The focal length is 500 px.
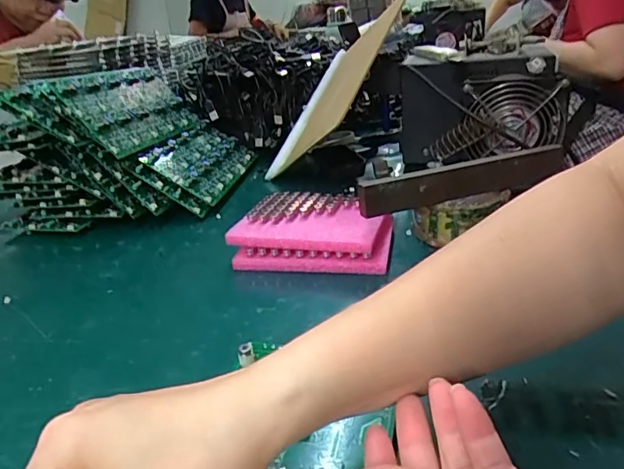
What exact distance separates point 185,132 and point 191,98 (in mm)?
92

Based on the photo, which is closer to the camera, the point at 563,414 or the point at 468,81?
the point at 563,414

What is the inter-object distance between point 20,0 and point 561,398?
1.322 meters

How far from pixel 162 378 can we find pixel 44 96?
14.07 inches

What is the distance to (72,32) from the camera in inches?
42.66

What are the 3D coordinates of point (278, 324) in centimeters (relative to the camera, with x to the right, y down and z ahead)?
(-2.6, 7.0, 39.2)

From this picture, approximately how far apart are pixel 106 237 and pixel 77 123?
0.131 m

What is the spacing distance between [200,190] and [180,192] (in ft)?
0.097

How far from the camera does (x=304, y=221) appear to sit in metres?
0.498

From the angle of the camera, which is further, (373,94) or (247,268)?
(373,94)

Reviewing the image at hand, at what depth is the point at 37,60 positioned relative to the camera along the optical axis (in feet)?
2.720

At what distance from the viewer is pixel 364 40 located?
0.720 m

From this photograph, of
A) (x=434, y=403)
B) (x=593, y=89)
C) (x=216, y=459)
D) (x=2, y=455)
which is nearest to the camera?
(x=216, y=459)

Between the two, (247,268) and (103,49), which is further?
(103,49)

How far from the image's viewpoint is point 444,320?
238mm

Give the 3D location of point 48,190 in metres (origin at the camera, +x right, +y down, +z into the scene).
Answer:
(-0.294, -0.049, 0.563)

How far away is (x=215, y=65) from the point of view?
77.1 centimetres

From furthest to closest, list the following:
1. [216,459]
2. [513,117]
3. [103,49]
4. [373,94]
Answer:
[103,49] → [373,94] → [513,117] → [216,459]

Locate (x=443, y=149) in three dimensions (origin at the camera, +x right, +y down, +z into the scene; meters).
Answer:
(0.162, -0.105, 0.619)

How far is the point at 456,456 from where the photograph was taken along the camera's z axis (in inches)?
8.44

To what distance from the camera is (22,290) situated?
462 mm

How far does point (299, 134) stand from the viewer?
683 millimetres

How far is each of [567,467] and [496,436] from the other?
0.083 meters
